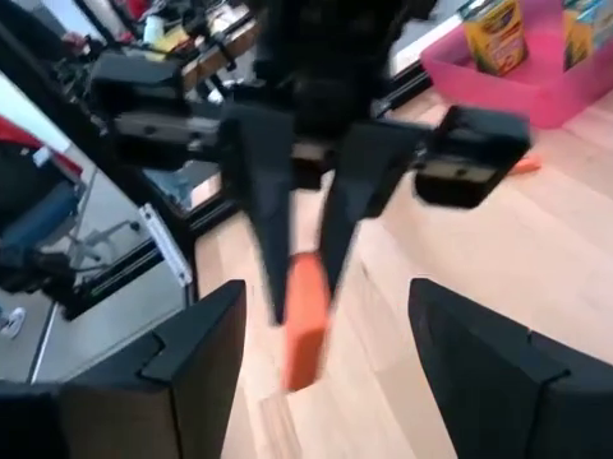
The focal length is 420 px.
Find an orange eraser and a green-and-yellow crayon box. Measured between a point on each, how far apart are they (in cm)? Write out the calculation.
Orange eraser: at (308, 286), depth ≈ 13.4 cm
Green-and-yellow crayon box: at (497, 31), depth ≈ 57.2 cm
Offset in the image plane ≈ 40.3 cm
Depth offset = 57.2 − 13.4 = 43.8 cm
Total distance = √(offset in the image plane² + depth offset²) = √(40.3² + 43.8²) = 59.5 cm
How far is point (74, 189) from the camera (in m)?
2.69
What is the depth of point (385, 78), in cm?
18.2
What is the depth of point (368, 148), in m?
0.17
